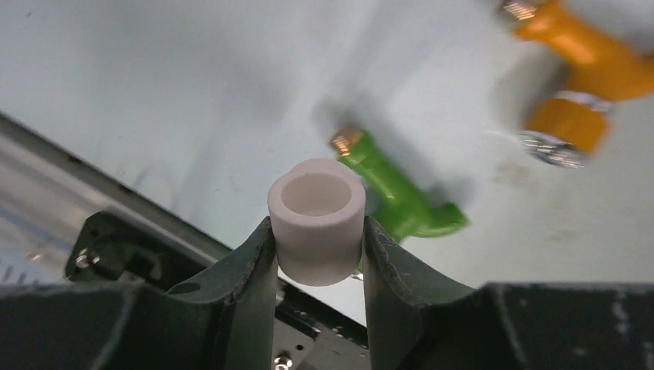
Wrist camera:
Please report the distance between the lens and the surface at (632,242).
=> approximately 0.236m
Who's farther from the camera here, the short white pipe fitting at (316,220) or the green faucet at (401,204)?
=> the green faucet
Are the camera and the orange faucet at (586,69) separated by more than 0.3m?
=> no
